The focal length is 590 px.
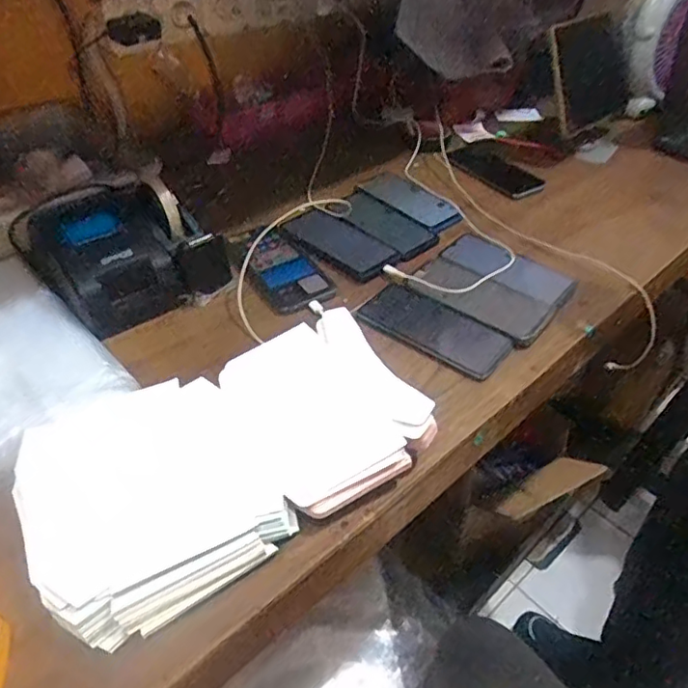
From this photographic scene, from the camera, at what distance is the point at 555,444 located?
0.98 m

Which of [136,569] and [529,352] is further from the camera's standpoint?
[529,352]

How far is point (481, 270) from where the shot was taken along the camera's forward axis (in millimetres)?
720

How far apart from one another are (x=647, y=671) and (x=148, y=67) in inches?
50.75

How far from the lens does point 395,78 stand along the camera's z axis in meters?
0.94

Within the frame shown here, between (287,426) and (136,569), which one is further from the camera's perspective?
(287,426)

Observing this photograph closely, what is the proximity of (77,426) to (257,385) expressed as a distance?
15.8 cm

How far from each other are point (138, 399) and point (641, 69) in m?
0.96

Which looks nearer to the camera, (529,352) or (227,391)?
(227,391)

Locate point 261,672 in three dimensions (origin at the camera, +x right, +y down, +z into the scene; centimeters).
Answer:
(-11.0, 44.0, 78.3)

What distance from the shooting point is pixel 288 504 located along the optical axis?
1.511ft

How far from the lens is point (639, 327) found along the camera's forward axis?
741 millimetres

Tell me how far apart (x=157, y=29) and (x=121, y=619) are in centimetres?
77.8

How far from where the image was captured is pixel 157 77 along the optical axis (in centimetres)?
85.9

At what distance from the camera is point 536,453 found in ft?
3.21

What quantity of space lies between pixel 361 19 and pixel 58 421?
0.75 m

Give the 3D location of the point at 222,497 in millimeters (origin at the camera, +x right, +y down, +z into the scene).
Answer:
(-98, 124, 472)

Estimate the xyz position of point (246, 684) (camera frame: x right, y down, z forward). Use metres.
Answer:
(-0.129, 0.451, 0.774)

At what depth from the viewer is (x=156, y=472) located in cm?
48.8

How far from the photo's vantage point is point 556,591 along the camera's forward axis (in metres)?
1.18

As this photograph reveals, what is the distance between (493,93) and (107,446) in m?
0.89

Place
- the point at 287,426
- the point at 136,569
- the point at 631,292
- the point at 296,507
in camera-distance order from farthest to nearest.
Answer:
1. the point at 631,292
2. the point at 287,426
3. the point at 296,507
4. the point at 136,569

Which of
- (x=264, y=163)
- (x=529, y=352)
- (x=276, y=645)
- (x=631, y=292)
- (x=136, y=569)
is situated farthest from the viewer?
(x=264, y=163)
